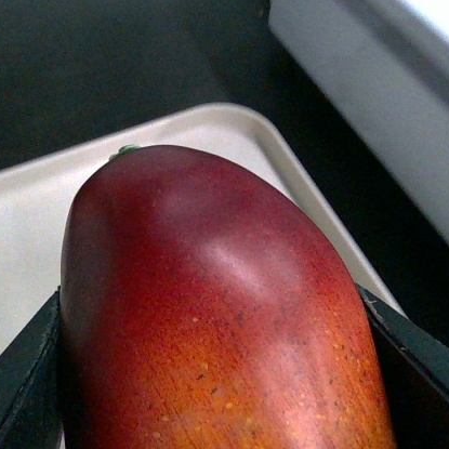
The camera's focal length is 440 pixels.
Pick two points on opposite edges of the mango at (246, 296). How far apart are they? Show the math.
True size ≈ 5.7 cm
Opposite edges: (61, 296), (359, 296)
Apparent size = 359 - 61 = 298 px
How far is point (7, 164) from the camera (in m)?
0.246
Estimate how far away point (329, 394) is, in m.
0.066
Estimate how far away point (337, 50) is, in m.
0.200
